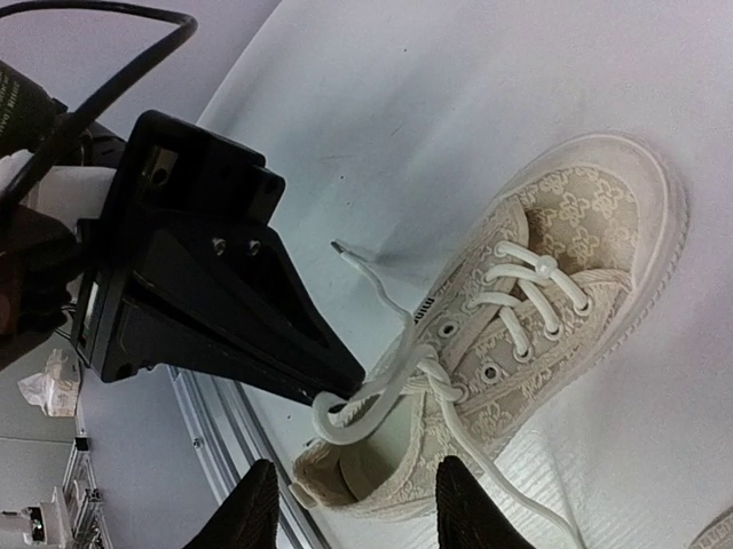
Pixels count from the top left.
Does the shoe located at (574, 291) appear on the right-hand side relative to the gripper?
Yes
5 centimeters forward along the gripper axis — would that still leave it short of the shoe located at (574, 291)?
Yes
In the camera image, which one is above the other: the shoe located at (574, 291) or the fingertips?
The shoe located at (574, 291)
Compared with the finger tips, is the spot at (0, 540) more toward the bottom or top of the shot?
Bottom
